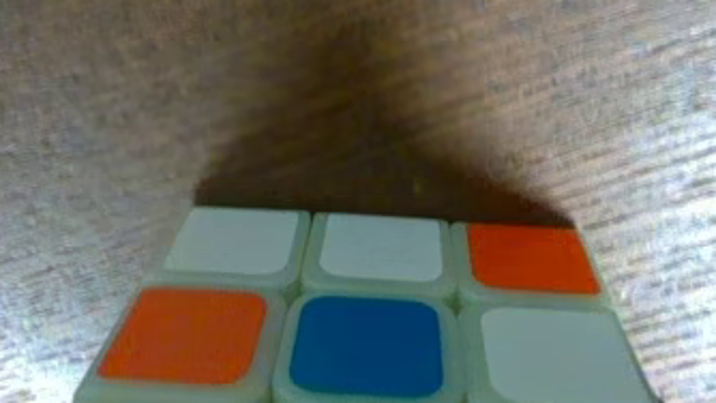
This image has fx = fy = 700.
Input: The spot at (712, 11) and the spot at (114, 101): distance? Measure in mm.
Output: 77 mm
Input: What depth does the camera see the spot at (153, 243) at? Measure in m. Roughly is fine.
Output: 0.10 m
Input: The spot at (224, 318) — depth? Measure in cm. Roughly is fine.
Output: 8 cm
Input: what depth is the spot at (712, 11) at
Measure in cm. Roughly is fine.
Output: 8 cm
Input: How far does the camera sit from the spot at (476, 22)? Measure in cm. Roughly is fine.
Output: 8 cm
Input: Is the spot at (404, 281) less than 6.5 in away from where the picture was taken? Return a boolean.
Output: true
